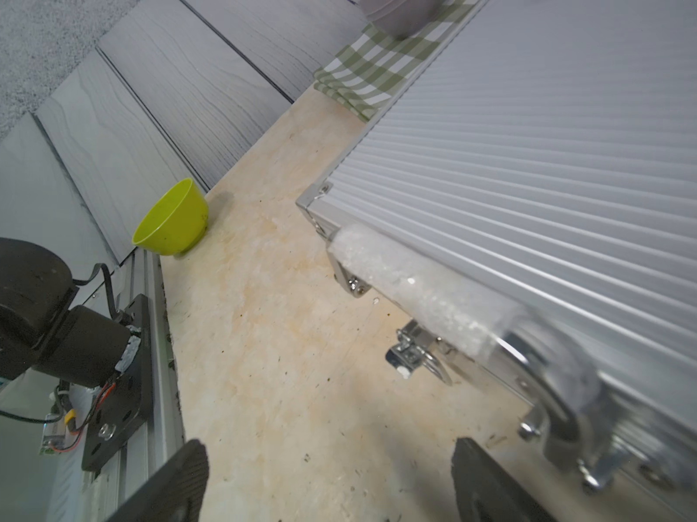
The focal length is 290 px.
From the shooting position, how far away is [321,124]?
0.375m

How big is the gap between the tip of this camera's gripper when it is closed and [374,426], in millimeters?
51

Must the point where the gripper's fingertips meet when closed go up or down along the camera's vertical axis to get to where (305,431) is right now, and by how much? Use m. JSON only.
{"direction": "down", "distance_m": 0.031}

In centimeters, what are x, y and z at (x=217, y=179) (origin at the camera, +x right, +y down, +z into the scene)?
(-24.8, -14.0, 54.1)

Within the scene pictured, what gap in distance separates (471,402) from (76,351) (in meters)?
0.310

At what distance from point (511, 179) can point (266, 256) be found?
216 mm

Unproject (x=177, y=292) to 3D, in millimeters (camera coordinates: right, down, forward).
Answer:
(-195, 35, 319)

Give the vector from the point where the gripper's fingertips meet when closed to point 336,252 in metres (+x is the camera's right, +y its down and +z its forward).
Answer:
(0.001, -0.058, 0.019)

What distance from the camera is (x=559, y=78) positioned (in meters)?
0.117

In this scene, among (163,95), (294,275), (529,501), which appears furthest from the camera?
(163,95)

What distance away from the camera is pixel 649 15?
0.368ft

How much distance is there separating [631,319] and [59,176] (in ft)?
2.123

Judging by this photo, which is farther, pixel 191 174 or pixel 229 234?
pixel 191 174

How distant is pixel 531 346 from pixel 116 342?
32.9cm

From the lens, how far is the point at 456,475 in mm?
87

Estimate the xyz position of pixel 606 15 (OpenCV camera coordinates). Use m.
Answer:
(0.098, -0.087, 0.124)

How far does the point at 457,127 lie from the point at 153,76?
1.739ft

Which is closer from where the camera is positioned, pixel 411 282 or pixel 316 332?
pixel 411 282

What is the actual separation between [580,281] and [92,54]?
618 millimetres

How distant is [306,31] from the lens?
0.540 m

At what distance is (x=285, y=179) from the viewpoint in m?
0.346

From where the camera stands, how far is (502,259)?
86mm

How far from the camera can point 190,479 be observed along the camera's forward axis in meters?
0.077

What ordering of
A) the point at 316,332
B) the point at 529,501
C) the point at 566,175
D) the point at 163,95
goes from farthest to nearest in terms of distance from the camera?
the point at 163,95
the point at 316,332
the point at 566,175
the point at 529,501

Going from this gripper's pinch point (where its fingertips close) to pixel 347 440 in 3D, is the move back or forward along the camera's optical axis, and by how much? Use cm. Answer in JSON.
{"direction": "forward", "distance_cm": 4.8}

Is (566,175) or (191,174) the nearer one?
(566,175)

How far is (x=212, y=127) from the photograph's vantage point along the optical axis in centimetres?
51.7
